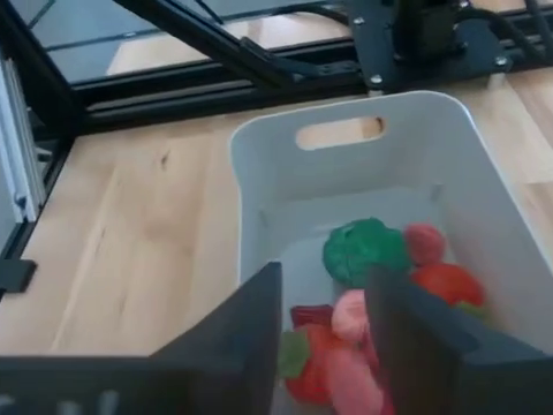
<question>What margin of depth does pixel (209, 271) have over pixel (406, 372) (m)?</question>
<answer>0.193</answer>
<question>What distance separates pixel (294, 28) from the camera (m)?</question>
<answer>0.458</answer>
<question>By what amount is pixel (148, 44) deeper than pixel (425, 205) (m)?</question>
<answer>0.227</answer>
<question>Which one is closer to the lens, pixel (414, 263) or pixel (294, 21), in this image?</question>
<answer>pixel (414, 263)</answer>
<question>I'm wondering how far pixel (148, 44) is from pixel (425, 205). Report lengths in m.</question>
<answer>0.415</answer>
